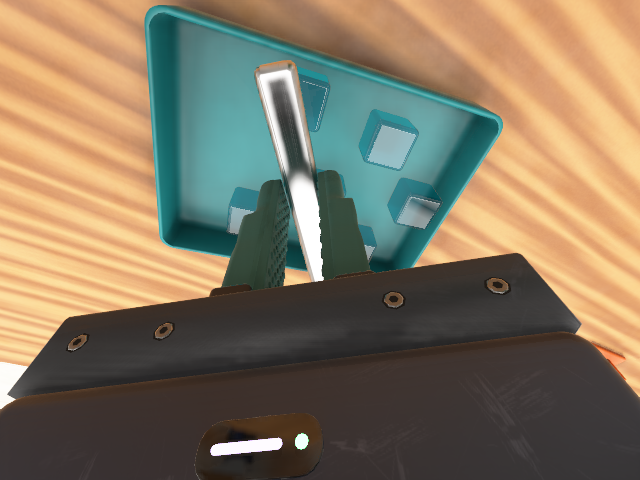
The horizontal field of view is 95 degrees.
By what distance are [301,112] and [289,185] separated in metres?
0.035

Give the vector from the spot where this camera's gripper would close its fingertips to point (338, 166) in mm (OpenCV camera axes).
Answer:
(23, -31, 68)

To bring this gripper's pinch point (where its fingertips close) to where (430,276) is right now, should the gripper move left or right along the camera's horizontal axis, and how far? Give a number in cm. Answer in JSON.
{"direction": "right", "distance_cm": 3.3}

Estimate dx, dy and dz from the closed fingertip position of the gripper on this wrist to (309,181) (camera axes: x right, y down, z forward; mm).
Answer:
(3, -4, -7)

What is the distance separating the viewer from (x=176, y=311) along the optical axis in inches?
2.68

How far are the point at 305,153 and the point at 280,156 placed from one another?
1.2 centimetres

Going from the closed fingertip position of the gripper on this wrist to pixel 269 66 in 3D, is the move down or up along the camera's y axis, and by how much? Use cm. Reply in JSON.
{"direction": "up", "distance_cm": 4.4}

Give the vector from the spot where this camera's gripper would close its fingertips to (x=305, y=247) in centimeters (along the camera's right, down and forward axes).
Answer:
(0.0, 2.9, 2.0)

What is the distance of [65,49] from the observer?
171mm

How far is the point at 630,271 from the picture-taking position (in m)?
0.306

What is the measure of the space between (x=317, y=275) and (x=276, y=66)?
0.381ft

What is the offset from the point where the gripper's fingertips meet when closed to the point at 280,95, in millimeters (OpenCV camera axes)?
(-8, -35, -31)

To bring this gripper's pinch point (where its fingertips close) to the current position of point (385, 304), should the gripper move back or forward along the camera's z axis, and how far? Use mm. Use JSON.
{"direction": "back", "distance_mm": 91}

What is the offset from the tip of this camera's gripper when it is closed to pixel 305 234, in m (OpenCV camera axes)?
(0.001, 0.022, 0.014)

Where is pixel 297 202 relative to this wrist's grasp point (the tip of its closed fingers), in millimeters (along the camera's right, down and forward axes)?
(-3, 5, 1)

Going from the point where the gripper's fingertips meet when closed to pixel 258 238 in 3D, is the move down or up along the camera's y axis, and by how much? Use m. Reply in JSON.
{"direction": "down", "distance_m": 0.024}

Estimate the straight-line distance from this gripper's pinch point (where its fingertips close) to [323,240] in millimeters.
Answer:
57

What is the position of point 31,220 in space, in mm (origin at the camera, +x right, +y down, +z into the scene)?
(-241, -16, 243)

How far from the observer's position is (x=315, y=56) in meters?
0.148

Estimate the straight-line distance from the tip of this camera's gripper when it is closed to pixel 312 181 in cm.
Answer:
0.9
